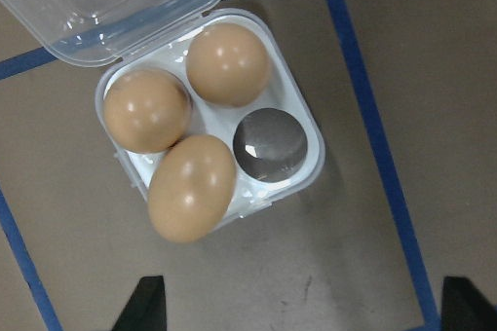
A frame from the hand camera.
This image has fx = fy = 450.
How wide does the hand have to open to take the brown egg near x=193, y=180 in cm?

3.9 cm.

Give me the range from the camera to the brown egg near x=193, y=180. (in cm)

21.3 cm.

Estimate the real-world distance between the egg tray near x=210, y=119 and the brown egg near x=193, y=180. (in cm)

4.0 cm.

